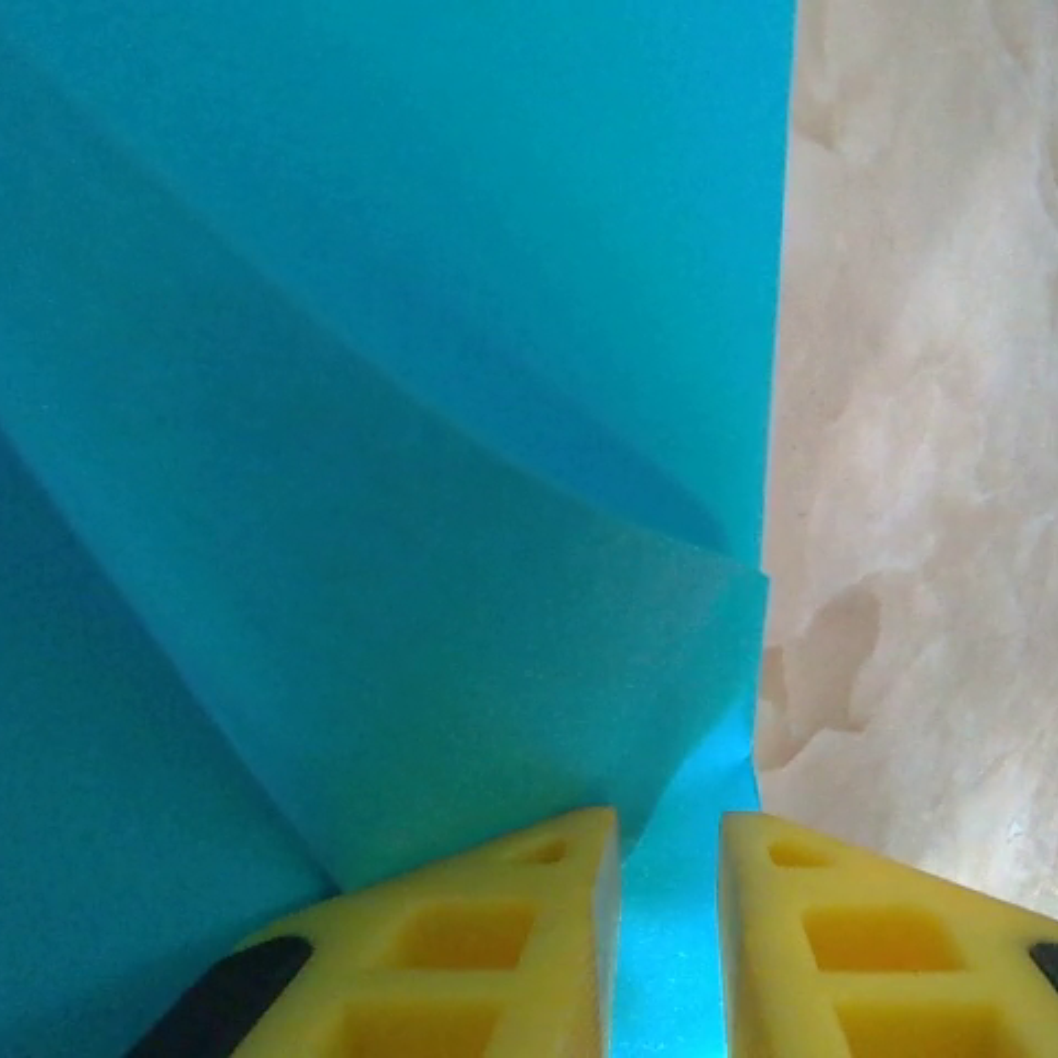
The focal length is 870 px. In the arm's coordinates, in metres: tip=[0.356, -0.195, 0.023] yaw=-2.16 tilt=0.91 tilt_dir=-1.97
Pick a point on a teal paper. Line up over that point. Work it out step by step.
Teal paper: pixel (373, 307)
Where the gripper would land: (643, 840)
Offset right in the picture ~ -0.025 m
Offset up in the picture ~ 0.058 m
Picture right, in the arm's axes = (cos(yaw), sin(yaw)) = (cos(-2.16), sin(-2.16)) = (-0.556, -0.831)
Picture up, in the arm's axes = (-sin(yaw), cos(yaw)) = (0.831, -0.556)
Move = offset right * picture right + offset up * picture up = -0.025 * (-0.556, -0.831) + 0.058 * (0.831, -0.556) = (0.062, -0.011) m
Target = tip + move = (0.356, -0.195) + (0.062, -0.011) = (0.418, -0.206) m
Length of the move = sqrt(0.062**2 + (-0.011)**2) = 0.063 m
Lined up before moving (within 0.02 m)? 0.063 >= 0.02, so no
